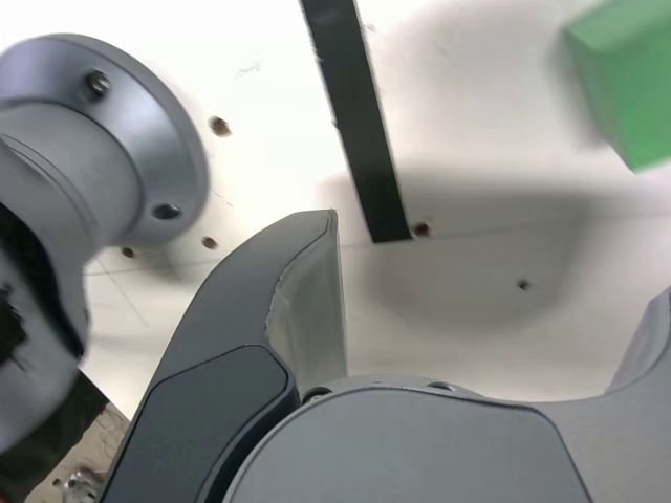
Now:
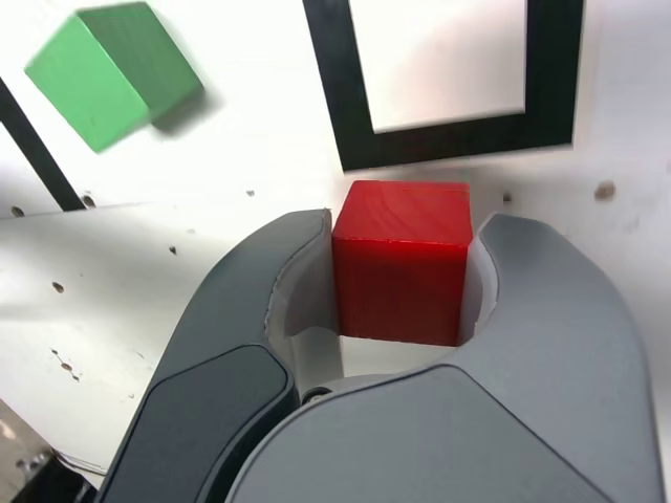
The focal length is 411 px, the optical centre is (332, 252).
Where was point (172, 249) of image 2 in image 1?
[521, 285]
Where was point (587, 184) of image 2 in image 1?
out of view
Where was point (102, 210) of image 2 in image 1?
[437, 240]
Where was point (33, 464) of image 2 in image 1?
[71, 482]
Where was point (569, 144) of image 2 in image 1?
out of view
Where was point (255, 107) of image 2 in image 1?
out of view
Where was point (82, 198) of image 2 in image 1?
[413, 227]
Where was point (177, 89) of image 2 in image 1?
out of view
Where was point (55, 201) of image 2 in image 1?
[365, 232]
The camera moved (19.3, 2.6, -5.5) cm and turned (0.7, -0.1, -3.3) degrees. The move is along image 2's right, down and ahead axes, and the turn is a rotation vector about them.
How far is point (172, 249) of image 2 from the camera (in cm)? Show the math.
Same point in image 1: (521, 285)
Lens distortion: small
With the camera's turn undone = (521, 285) rotated by (-0.7, 0.1, 3.3) degrees = (520, 301)
Parallax in x = 520 - 172 = 348 px
Pixels from centre = 520 - 332 = 188 px
Depth = (focal length * move right - pixels from centre * move ahead) / parallax = (411 * 19.3 - 188 * (-5.5)) / 348 = (7932.3 - (-1034)) / 348 = 8966.3 / 348 = 25.8 cm
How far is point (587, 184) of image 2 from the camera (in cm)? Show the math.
Same point in image 1: out of view, so can't triangulate
Estimated depth: about 17.2 cm
